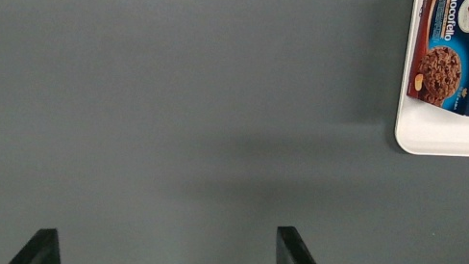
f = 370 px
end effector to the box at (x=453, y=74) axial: 10.8 inches
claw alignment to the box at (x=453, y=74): right 12.4 inches, up 1.8 inches
